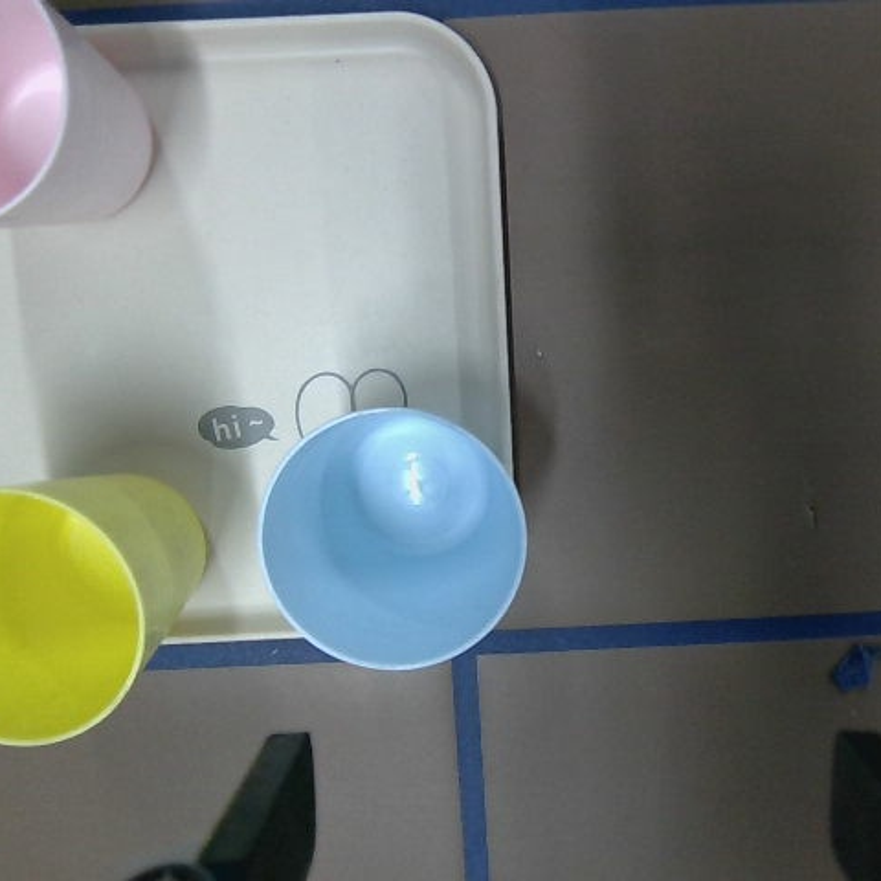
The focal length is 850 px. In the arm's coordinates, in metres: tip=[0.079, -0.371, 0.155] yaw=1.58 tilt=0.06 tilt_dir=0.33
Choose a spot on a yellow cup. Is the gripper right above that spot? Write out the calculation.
Yellow cup: pixel (43, 606)
Where the gripper would land: (540, 530)
Gap right in the image ≈ -0.165 m
Gap up in the image ≈ -0.013 m
Image right, in the arm's axes = (cos(yaw), sin(yaw)) = (cos(1.58), sin(1.58)) = (-0.009, 1.000)
Image up, in the arm's axes = (-sin(yaw), cos(yaw)) = (-1.000, -0.009)
Move = gap right × image right + gap up × image up = -0.165 × (-0.009, 1.000) + (-0.013) × (-1.000, -0.009) = (0.014, -0.165) m
Target = tip + move = (0.079, -0.371) + (0.014, -0.165) = (0.093, -0.536) m
Distance to move = √(0.014² + (-0.165)²) = 0.166 m
Lined up (within 0.02 m)? 0.166 ≥ 0.02, so no
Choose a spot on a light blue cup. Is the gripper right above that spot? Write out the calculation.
Light blue cup: pixel (397, 536)
Where the gripper would land: (540, 530)
Gap right in the image ≈ -0.051 m
Gap up in the image ≈ 0.002 m
Image right, in the arm's axes = (cos(yaw), sin(yaw)) = (cos(1.58), sin(1.58)) = (-0.009, 1.000)
Image up, in the arm's axes = (-sin(yaw), cos(yaw)) = (-1.000, -0.009)
Move = gap right × image right + gap up × image up = -0.051 × (-0.009, 1.000) + 0.002 × (-1.000, -0.009) = (-0.002, -0.051) m
Target = tip + move = (0.079, -0.371) + (-0.002, -0.051) = (0.077, -0.422) m
Distance to move = √((-0.002)² + (-0.051)²) = 0.051 m
Lined up (within 0.02 m)? 0.051 ≥ 0.02, so no
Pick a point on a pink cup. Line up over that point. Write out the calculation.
Pink cup: pixel (15, 109)
Where the gripper would land: (540, 530)
Gap right in the image ≈ -0.170 m
Gap up in the image ≈ 0.148 m
Image right, in the arm's axes = (cos(yaw), sin(yaw)) = (cos(1.58), sin(1.58)) = (-0.009, 1.000)
Image up, in the arm's axes = (-sin(yaw), cos(yaw)) = (-1.000, -0.009)
Move = gap right × image right + gap up × image up = -0.170 × (-0.009, 1.000) + 0.148 × (-1.000, -0.009) = (-0.146, -0.171) m
Target = tip + move = (0.079, -0.371) + (-0.146, -0.171) = (-0.067, -0.542) m
Distance to move = √((-0.146)² + (-0.171)²) = 0.225 m
Lined up before moving (within 0.02 m)? 0.225 ≥ 0.02, so no
